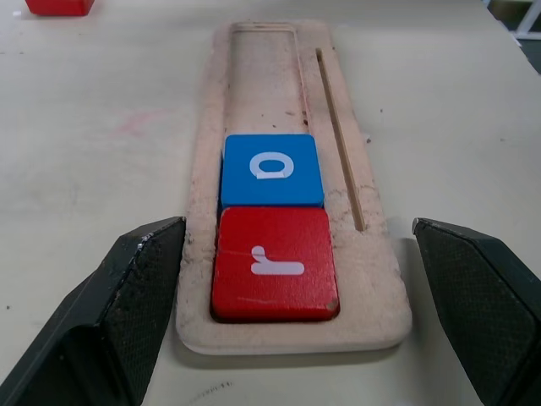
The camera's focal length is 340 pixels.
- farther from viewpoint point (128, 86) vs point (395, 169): point (128, 86)
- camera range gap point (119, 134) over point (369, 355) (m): 0.041
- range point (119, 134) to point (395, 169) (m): 0.097
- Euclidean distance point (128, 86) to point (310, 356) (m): 0.123
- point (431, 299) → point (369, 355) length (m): 0.024
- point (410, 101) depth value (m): 0.133
